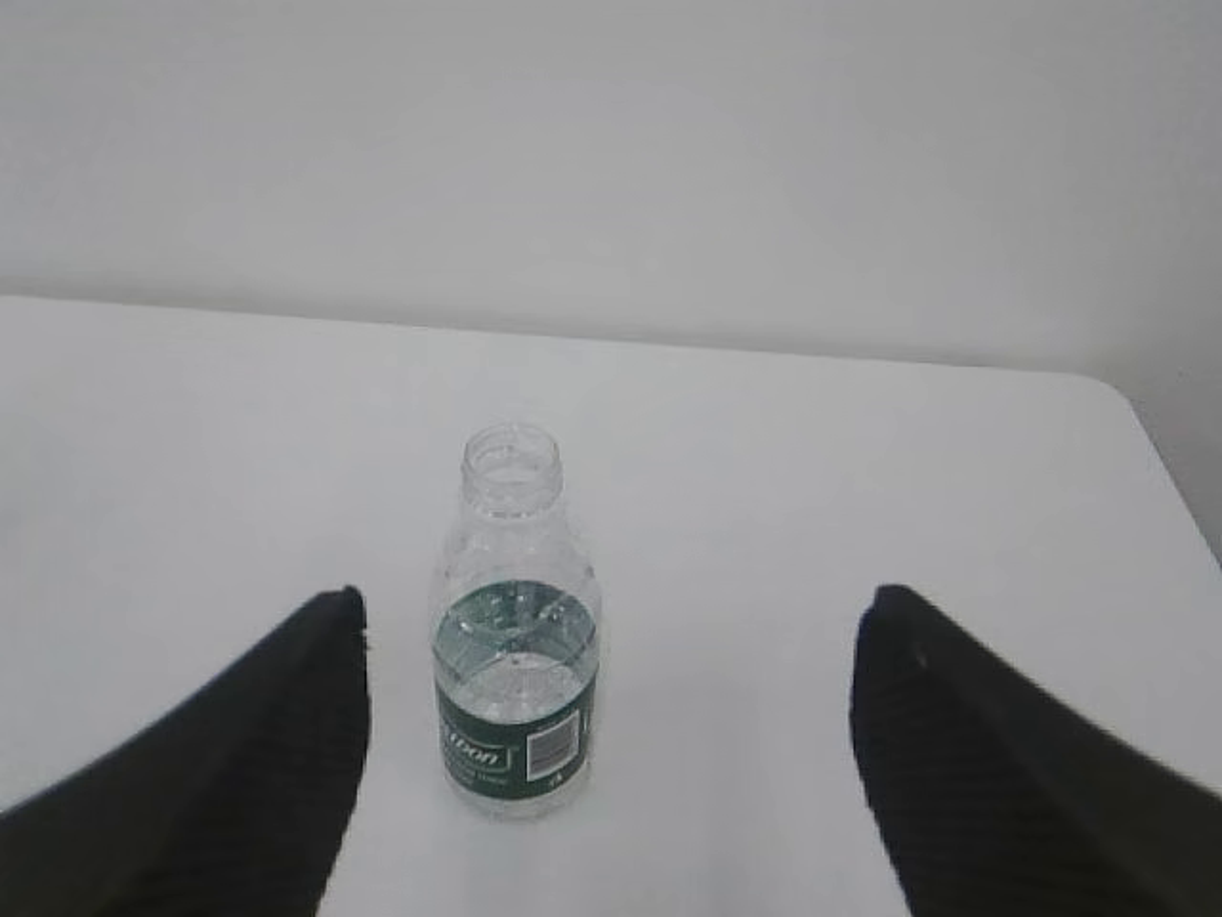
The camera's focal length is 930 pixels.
Width of the bottle at pixel (x=516, y=648) please.
Answer:
Roughly 5.5 cm.
What's the range from the camera to the bottle at pixel (x=516, y=648)?
Answer:
Roughly 29.9 cm.
